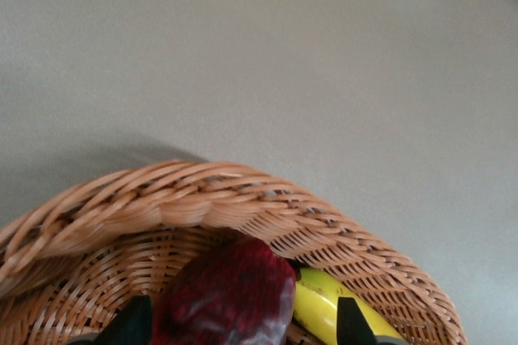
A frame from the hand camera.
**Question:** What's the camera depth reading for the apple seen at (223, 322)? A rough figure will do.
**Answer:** 16 cm

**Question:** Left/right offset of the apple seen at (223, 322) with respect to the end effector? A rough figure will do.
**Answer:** left: 1 cm

